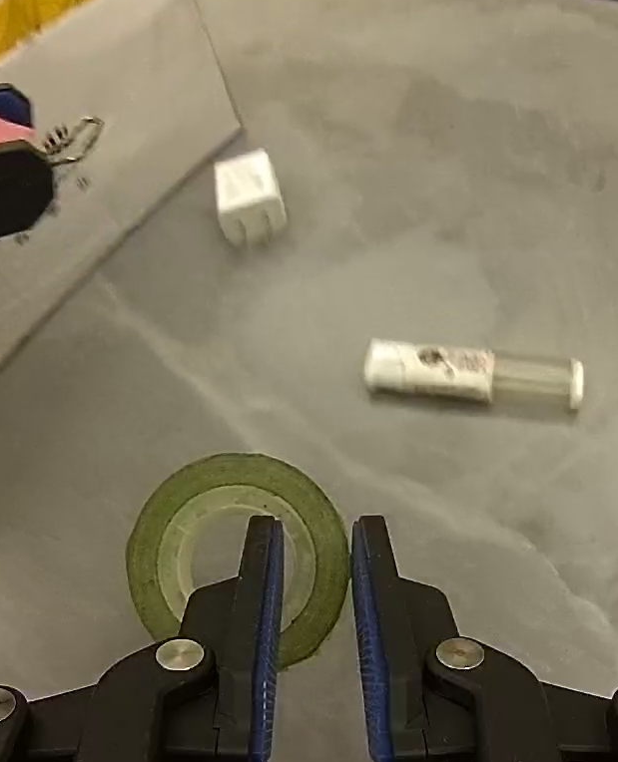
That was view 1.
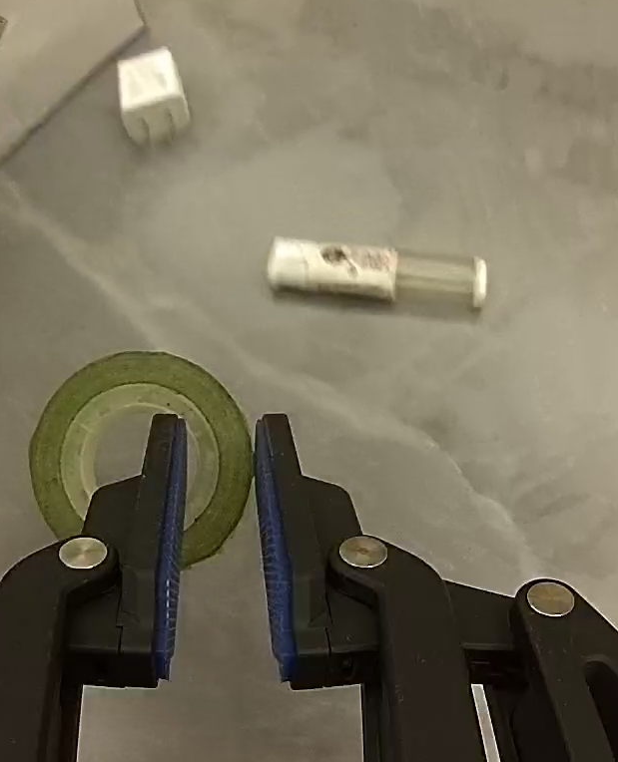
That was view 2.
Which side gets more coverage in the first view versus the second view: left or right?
Left.
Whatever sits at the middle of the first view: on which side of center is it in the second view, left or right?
Left.
